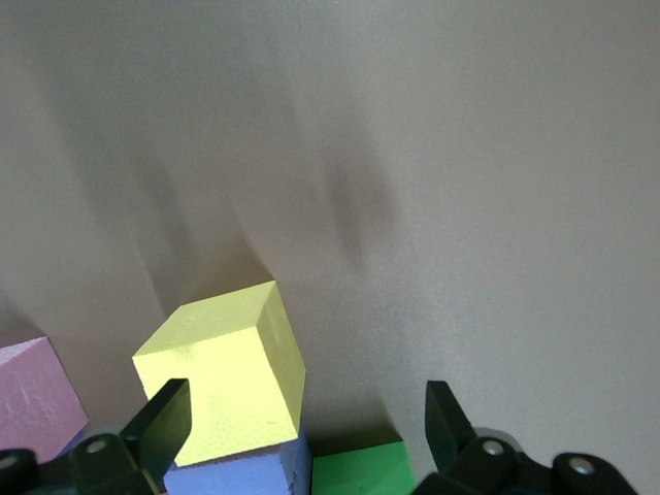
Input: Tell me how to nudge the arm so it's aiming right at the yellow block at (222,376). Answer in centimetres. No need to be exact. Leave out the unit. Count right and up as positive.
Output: -4, +1
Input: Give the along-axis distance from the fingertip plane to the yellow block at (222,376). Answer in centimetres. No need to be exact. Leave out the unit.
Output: 1
